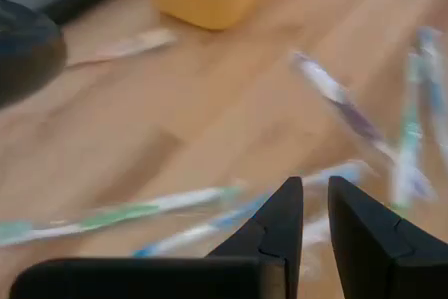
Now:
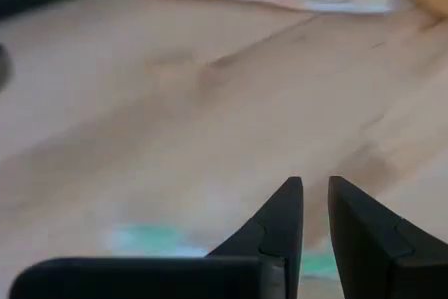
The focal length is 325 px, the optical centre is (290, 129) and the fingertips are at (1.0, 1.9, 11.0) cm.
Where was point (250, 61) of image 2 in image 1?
[76, 105]
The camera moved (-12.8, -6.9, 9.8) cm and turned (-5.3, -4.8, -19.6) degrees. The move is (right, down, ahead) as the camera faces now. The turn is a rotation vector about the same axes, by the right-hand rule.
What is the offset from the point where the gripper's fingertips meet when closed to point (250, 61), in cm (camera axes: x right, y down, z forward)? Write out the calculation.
Match in image 1: (76, 105)
Lens distortion: small
With the camera's turn undone = (76, 105) rotated by (5.3, 4.8, 19.6) degrees = (133, 13)
Disparity in x = 133 - 250 = -117 px
Pixels from centre = 133 - 290 = -157 px
Depth = (focal length * move right - pixels from centre * move ahead) / disparity = (325 * (-12.8) - (-157) * 9.8) / (-117) = (-4160 - (-1538.6)) / (-117) = -2621.4 / (-117) = 22.4 cm
Right of the camera = (x - centre x) * depth / focal length = (250 - 290) * 22.4 / 325 = -2.8 cm
Down from the camera = (y - centre y) * depth / focal length = (61 - 129) * 22.4 / 325 = -4.7 cm
From the fingertips = (right, down, depth) - fingertips = (-2.8, -4.7, 22.4) - (1.0, 1.9, 11.0) = (-3.8, -6.6, 11.4) cm
Between the fingers? no
